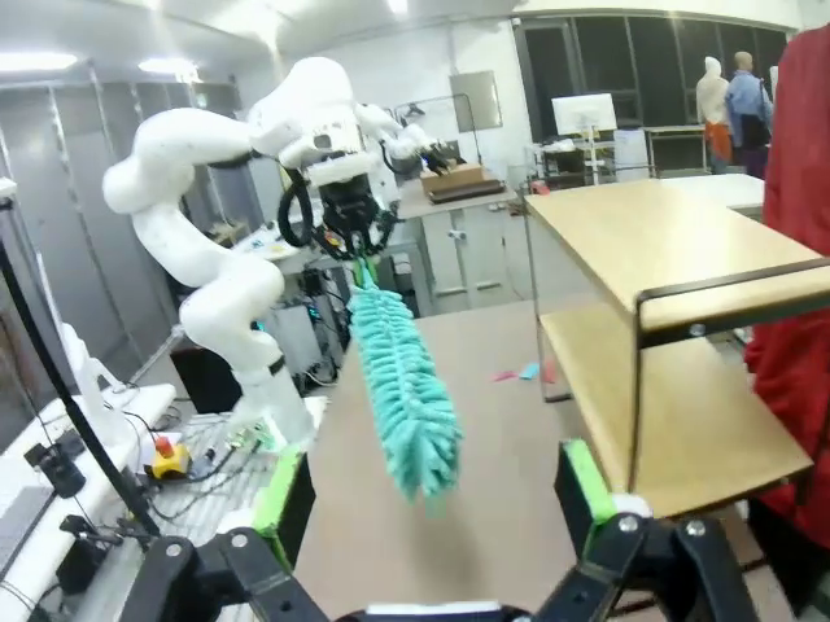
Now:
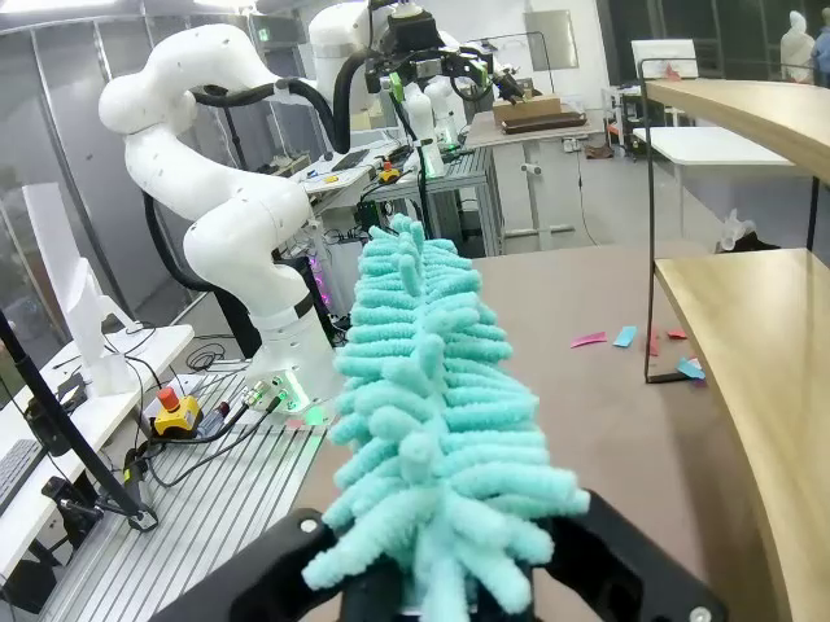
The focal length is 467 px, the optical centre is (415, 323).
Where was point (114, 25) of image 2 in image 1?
[67, 90]
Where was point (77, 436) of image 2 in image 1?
[113, 469]
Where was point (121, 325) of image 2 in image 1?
[107, 385]
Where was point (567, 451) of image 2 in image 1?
[489, 453]
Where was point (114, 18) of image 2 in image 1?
[67, 84]
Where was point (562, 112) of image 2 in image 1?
[484, 179]
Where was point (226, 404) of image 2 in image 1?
[212, 450]
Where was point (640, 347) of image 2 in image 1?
[540, 378]
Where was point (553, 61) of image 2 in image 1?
[477, 122]
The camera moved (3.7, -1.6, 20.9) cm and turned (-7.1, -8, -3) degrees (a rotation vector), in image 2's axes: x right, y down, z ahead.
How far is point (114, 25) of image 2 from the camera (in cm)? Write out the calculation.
Same point in image 1: (67, 90)
Lens distortion: too large to triangulate
Depth by eye ≈ 237.2 cm
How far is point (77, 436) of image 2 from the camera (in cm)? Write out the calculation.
Same point in image 1: (113, 469)
Lens distortion: too large to triangulate
Depth by eye ≈ 46.8 cm
